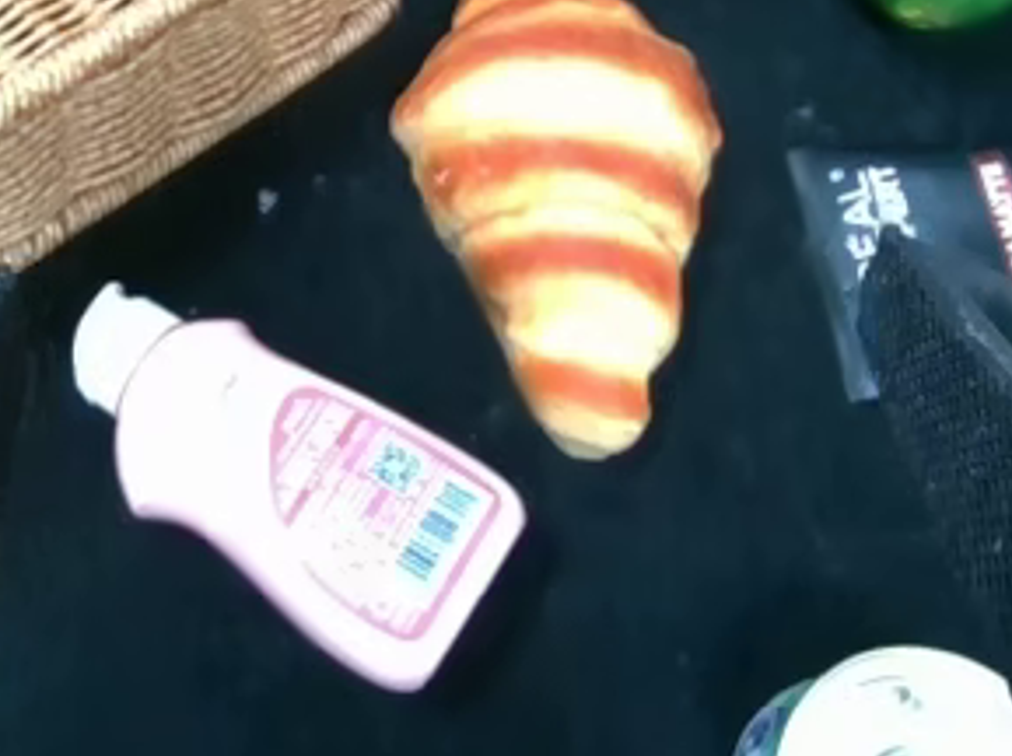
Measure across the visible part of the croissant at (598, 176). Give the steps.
Real span ≈ 7.6 cm
Endpoints: (456, 252), (713, 117)
Span in pixels = √((713 − 456)² + (252 − 117)²) = 290 px
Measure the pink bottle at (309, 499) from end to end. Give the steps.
Real span ≈ 11.0 cm
Endpoints: (73, 352), (474, 602)
Span in pixels = √((474 − 73)² + (602 − 352)²) = 473 px
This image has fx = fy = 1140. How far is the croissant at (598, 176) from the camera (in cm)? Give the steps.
Depth = focal length × real span ÷ span in pixels = 1140 × 7.6 ÷ 290 = 29.9 cm
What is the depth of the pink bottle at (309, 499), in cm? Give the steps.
Depth = focal length × real span ÷ span in pixels = 1140 × 11.0 ÷ 473 = 26.5 cm
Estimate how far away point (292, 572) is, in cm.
24.8
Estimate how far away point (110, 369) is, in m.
0.267
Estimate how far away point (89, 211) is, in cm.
29.9
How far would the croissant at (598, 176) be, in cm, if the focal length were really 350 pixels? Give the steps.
Depth = focal length × real span ÷ span in pixels = 350 × 7.6 ÷ 290 = 9.2 cm
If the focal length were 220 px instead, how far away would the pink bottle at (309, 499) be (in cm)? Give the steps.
Depth = focal length × real span ÷ span in pixels = 220 × 11.0 ÷ 473 = 5.1 cm
